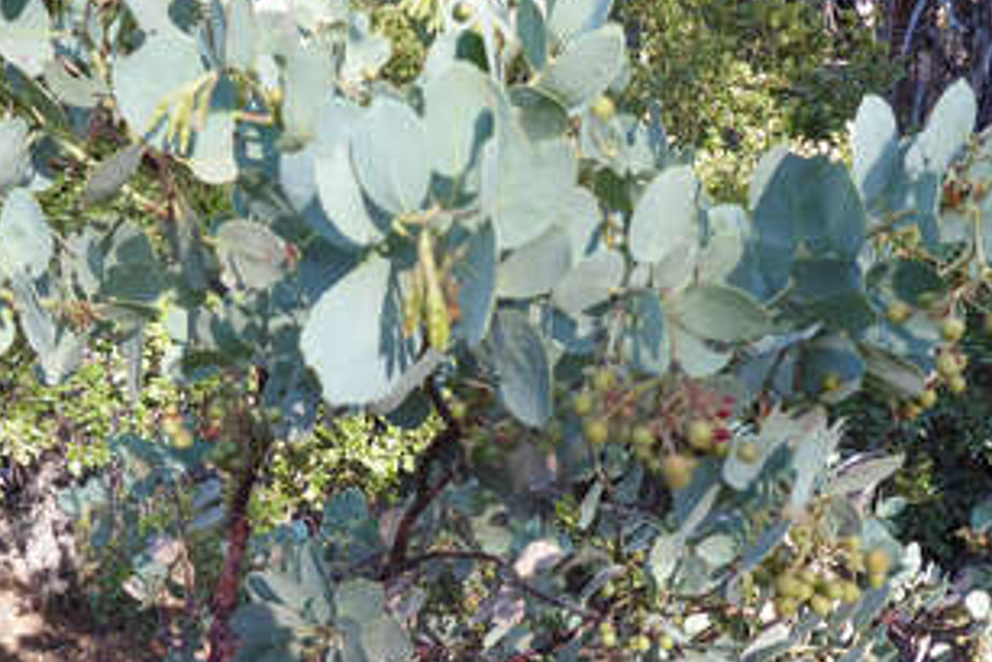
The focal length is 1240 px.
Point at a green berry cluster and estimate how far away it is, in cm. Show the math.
Position in the image: (654, 421)
Edge pixels: (573, 395), (754, 447)
Span in the image = √((754 − 573)² + (447 − 395)²) = 188 px
True span ≈ 8.0 cm
Distance = focal length × true span / span in the image = 1240 × 8.0 / 188 = 52.8 cm
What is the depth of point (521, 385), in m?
0.487
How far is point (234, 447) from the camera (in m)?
0.630
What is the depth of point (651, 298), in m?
0.496
